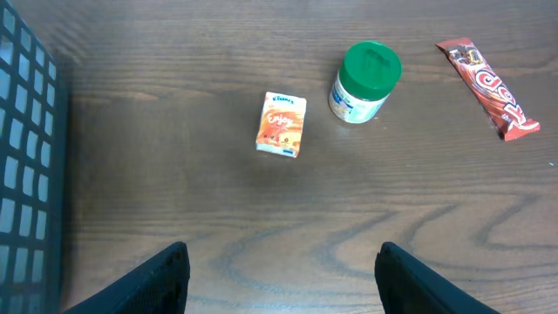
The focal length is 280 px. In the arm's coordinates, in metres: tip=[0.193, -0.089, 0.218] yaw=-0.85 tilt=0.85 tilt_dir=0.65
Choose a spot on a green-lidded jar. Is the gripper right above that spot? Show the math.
Green-lidded jar: at (369, 74)
Where the gripper would land: (263, 269)
Offset right in the image: about 0.108 m
Offset up in the image: about 0.198 m
Image right, in the arm's axes = (cos(yaw), sin(yaw)) = (cos(-0.85), sin(-0.85)) = (0.660, -0.751)
Image up, in the arm's axes = (-sin(yaw), cos(yaw)) = (0.751, 0.660)
Move = offset right * image right + offset up * image up = 0.108 * (0.660, -0.751) + 0.198 * (0.751, 0.660) = (0.220, 0.050) m
Target = tip + move = (0.193, -0.089) + (0.220, 0.050) = (0.413, -0.039) m
Distance to move = sqrt(0.220^2 + 0.050^2) = 0.226 m
Lined up (within 0.02 m)? 0.226 >= 0.02, so no
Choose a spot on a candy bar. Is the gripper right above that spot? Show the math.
Candy bar: at (516, 126)
Where the gripper would land: (263, 269)
Offset right in the image: about 0.329 m
Offset up in the image: about 0.177 m
Image right, in the arm's axes = (cos(yaw), sin(yaw)) = (cos(-0.85), sin(-0.85)) = (0.660, -0.751)
Image up, in the arm's axes = (-sin(yaw), cos(yaw)) = (0.751, 0.660)
Move = offset right * image right + offset up * image up = 0.329 * (0.660, -0.751) + 0.177 * (0.751, 0.660) = (0.350, -0.130) m
Target = tip + move = (0.193, -0.089) + (0.350, -0.130) = (0.543, -0.219) m
Distance to move = sqrt(0.350^2 + (-0.130)^2) = 0.373 m
Lined up (within 0.02 m)? 0.373 >= 0.02, so no
